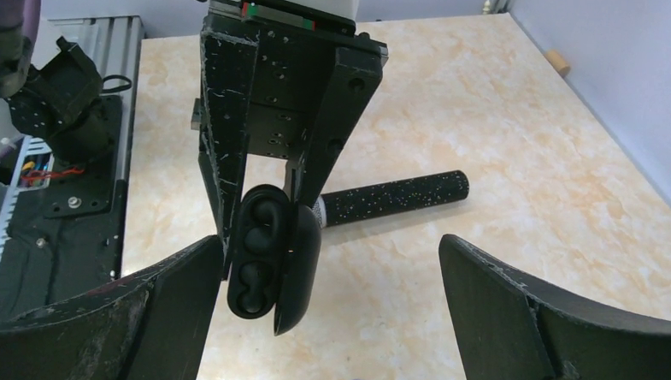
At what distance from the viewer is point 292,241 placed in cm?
16.3

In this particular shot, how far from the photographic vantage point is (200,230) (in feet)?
1.429

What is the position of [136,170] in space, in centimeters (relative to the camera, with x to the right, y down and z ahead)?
(-25.7, -2.5, 47.8)

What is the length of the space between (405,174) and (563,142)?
0.264m

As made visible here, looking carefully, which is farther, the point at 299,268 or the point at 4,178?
the point at 4,178

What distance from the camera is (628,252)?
45.4 cm

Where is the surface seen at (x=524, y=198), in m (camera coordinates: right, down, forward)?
(0.254, 0.011, 0.491)

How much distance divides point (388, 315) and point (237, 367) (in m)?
0.161

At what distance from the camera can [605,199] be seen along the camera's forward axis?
1.636 ft

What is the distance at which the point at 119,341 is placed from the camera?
77 mm

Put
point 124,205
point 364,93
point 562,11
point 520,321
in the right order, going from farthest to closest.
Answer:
point 562,11 → point 124,205 → point 364,93 → point 520,321

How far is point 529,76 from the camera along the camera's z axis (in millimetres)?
639

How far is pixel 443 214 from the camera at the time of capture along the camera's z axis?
469 millimetres

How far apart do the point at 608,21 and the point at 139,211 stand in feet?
2.451

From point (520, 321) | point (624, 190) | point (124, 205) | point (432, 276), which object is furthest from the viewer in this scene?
point (624, 190)

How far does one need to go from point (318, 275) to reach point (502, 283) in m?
0.334

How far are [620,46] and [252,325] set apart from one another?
67.3cm

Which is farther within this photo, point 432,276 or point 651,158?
point 651,158

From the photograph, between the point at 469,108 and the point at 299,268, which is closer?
the point at 299,268

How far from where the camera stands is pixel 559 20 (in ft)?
2.203

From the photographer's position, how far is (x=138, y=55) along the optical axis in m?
0.610

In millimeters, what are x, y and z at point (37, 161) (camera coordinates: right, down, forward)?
(-379, -36, 470)

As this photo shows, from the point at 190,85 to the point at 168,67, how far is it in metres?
0.058
